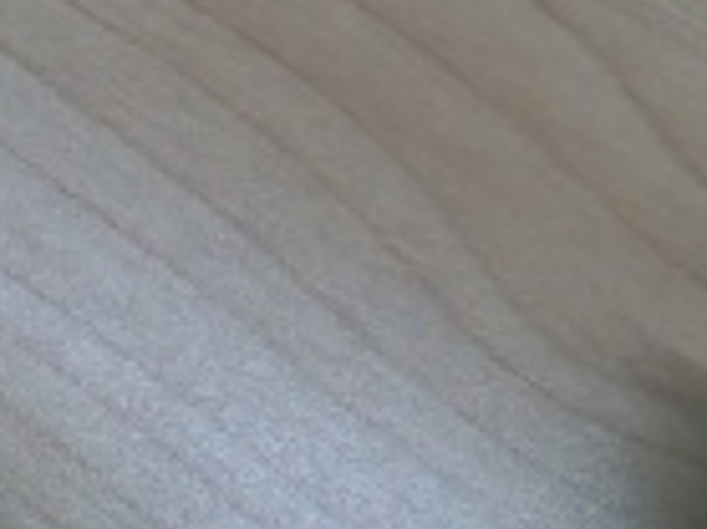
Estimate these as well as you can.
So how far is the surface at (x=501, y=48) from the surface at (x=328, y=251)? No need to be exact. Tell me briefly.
roughly 3 cm
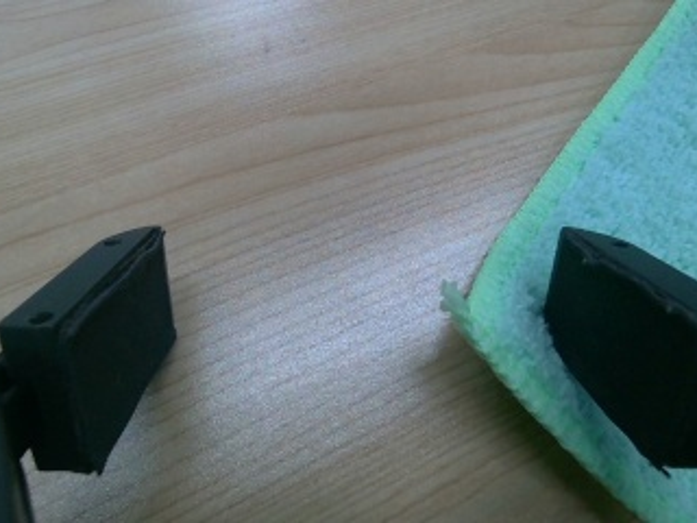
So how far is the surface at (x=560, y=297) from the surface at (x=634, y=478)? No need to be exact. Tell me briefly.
roughly 3 cm
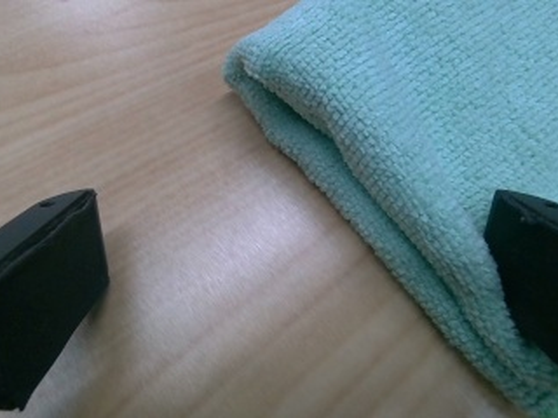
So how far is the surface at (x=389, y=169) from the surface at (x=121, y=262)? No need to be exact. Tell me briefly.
roughly 7 cm
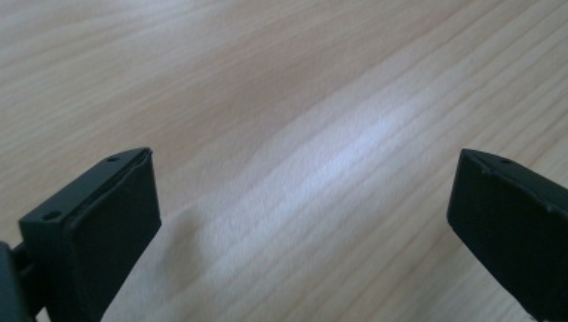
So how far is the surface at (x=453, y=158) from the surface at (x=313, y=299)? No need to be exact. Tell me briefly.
roughly 8 cm
